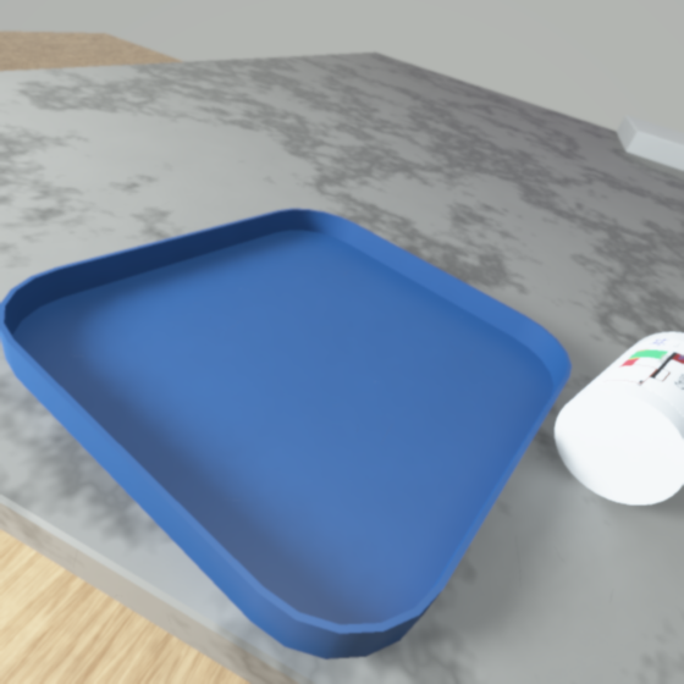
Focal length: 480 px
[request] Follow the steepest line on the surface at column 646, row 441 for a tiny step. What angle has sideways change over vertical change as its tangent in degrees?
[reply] 0
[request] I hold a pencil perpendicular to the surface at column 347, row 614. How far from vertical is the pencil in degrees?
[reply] 0
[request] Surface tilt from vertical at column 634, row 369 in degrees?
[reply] 54
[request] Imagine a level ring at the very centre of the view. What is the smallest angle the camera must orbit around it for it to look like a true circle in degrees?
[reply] 54
